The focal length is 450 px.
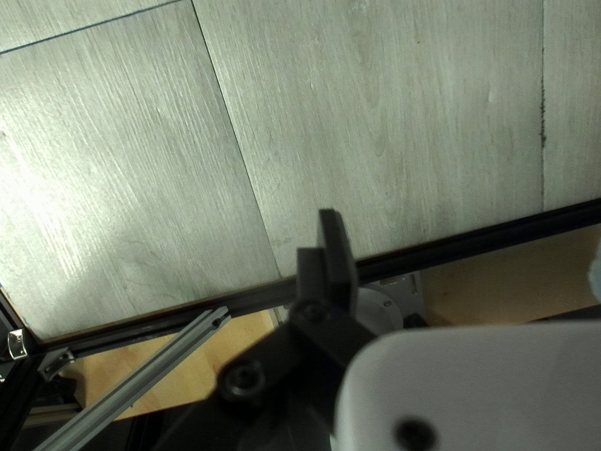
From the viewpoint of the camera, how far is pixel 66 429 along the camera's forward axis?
1.312ft

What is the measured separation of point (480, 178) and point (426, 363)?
1.478ft

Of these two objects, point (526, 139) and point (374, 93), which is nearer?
point (374, 93)

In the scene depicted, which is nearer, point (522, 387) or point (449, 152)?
point (522, 387)

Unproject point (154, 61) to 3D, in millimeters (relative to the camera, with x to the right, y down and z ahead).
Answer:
(-132, -149, 404)

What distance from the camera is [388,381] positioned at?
77 millimetres

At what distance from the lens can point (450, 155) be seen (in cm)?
47.3

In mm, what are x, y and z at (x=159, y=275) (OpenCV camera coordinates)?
(-160, 57, 507)

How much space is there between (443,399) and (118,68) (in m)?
0.42

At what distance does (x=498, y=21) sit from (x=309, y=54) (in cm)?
17.5

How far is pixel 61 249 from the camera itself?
0.48 metres

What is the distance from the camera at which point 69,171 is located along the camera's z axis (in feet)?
1.45

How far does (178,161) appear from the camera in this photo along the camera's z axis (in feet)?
1.47

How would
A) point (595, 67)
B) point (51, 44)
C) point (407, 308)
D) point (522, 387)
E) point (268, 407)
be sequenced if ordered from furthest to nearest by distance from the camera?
1. point (407, 308)
2. point (595, 67)
3. point (51, 44)
4. point (268, 407)
5. point (522, 387)

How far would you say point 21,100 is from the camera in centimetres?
40.7

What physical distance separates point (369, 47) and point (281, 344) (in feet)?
1.22

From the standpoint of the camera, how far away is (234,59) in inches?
16.14

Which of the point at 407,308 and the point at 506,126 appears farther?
the point at 407,308

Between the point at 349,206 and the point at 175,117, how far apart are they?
20.1 cm

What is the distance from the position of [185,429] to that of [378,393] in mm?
42

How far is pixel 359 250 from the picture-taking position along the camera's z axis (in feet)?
1.69

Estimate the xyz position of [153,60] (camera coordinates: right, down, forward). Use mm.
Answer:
(-133, -149, 404)

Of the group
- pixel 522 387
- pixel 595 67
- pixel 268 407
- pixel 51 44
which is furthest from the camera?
pixel 595 67
